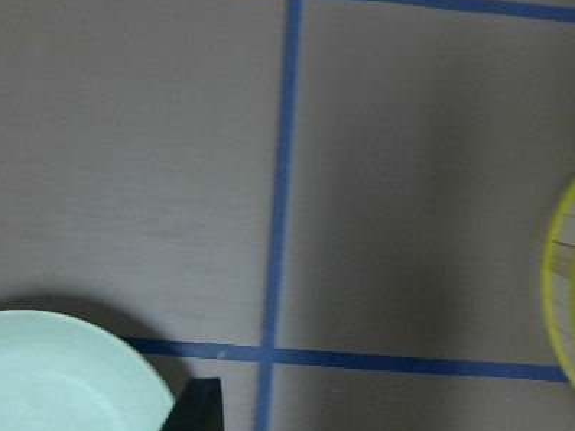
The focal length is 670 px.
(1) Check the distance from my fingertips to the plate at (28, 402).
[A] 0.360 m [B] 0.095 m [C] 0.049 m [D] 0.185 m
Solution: A
